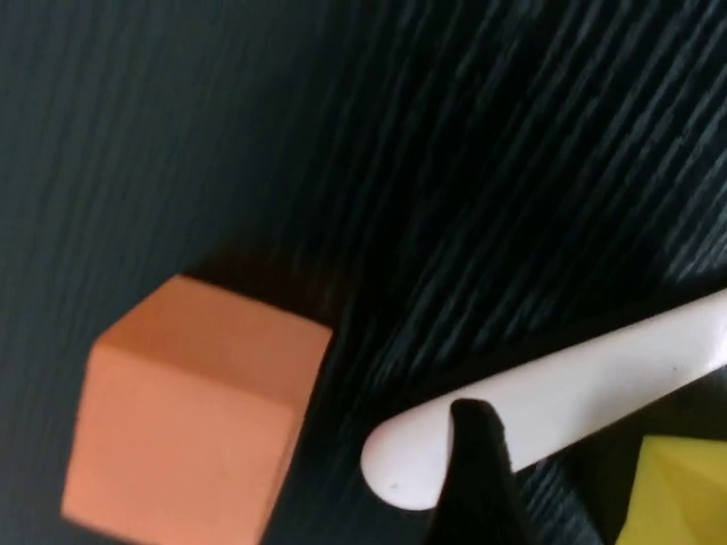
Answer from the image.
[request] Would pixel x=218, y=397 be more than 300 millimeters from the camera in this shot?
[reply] no
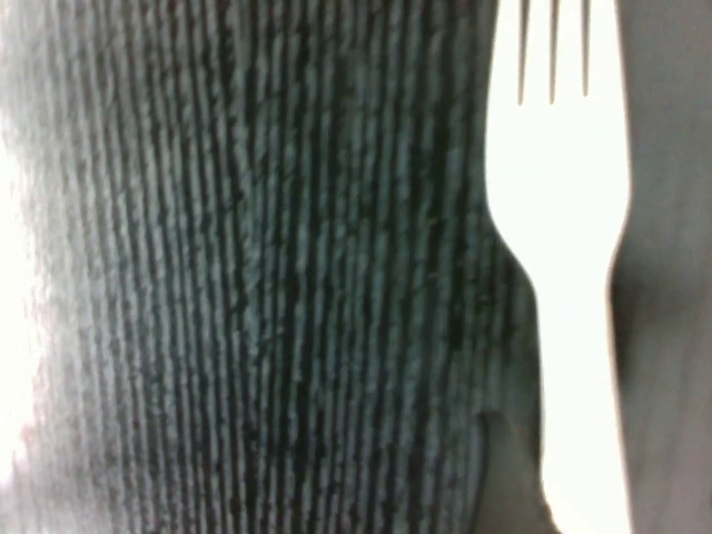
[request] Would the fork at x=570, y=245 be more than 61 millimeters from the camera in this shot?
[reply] yes
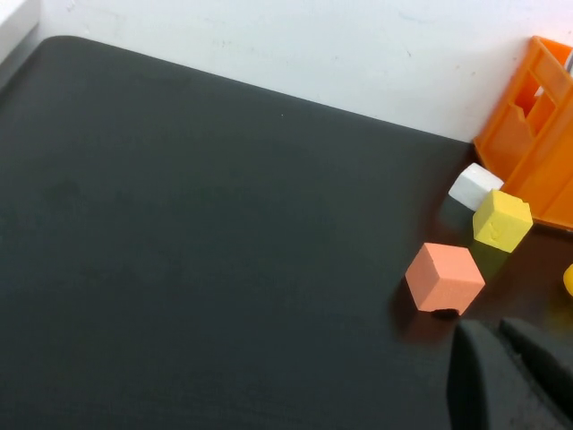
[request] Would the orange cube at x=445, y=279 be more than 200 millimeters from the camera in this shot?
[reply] yes
